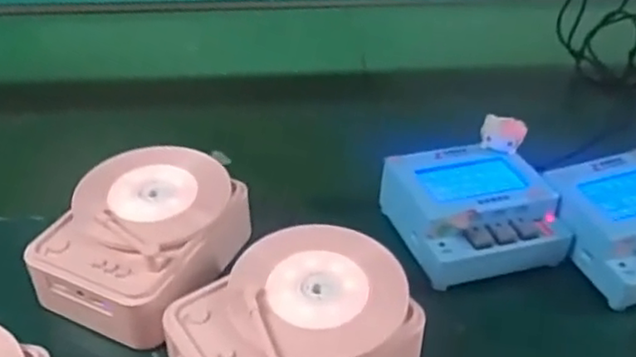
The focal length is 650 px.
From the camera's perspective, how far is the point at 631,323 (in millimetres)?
423

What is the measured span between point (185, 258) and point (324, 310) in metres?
0.095

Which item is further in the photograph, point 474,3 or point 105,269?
point 474,3

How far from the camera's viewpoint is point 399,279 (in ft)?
1.250

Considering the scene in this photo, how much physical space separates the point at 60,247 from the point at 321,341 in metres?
0.177

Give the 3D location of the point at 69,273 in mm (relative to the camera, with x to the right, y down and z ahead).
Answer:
(-150, 57, 395)

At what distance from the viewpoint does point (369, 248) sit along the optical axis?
39.5cm

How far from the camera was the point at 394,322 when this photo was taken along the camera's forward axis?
0.360 metres

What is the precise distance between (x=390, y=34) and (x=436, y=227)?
35.4 cm

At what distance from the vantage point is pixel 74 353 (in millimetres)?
449

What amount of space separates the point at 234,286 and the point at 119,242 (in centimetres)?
8.2

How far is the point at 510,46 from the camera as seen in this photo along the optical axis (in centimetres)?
71.5

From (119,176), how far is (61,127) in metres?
0.340

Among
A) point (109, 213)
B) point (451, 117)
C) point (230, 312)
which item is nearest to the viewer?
point (230, 312)

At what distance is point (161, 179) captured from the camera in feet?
1.480

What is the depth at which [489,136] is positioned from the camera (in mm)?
485

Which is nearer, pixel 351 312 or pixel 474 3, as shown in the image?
pixel 351 312

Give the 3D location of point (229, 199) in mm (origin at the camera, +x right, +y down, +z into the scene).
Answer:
(-60, 14, 441)

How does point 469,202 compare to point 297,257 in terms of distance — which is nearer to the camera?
point 297,257

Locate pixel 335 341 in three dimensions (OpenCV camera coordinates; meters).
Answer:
(0.010, 0.087, 0.350)

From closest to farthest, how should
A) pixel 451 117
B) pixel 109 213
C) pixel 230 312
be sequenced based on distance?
pixel 230 312, pixel 109 213, pixel 451 117

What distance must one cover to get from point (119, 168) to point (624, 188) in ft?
1.155

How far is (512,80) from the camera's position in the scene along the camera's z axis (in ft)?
2.345
